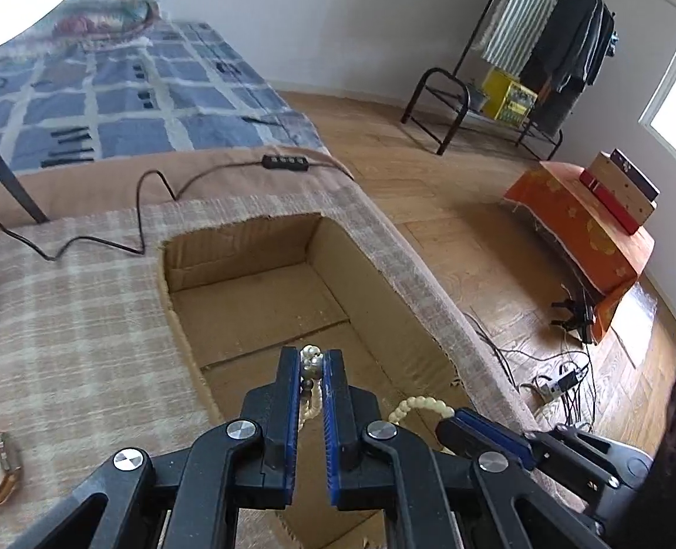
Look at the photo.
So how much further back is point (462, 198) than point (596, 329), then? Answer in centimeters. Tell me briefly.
About 30 cm further away.
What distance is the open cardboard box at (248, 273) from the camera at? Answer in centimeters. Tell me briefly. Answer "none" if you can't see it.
It's 34 cm away.
